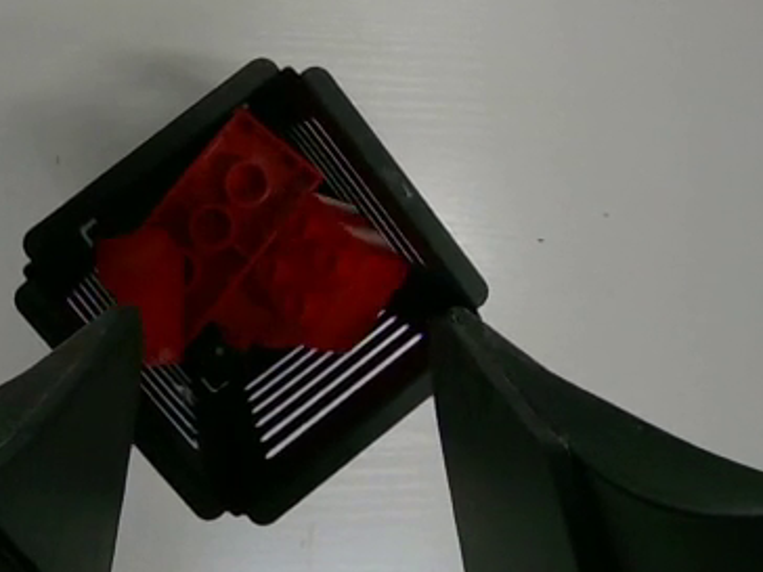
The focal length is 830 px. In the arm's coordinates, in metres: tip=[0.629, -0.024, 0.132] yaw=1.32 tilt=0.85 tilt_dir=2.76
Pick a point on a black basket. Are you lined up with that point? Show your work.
Black basket: at (246, 430)
Going straight down, the gripper lands at: (249, 274)
Error right in the image: about -0.002 m
Error up in the image: about -0.041 m
Image right, in the arm's axes = (cos(yaw), sin(yaw)) = (cos(1.32), sin(1.32)) = (0.248, 0.969)
Image up, in the arm's axes = (-sin(yaw), cos(yaw)) = (-0.969, 0.248)
Move = error right * image right + error up * image up = -0.002 * (0.248, 0.969) + (-0.041) * (-0.969, 0.248) = (0.039, -0.012) m
New position = tip + move = (0.629, -0.024) + (0.039, -0.012) = (0.668, -0.036) m
Length of the move = sqrt(0.039^2 + (-0.012)^2) = 0.041 m
Lined up (within 0.02 m)? 0.041 >= 0.02, so no
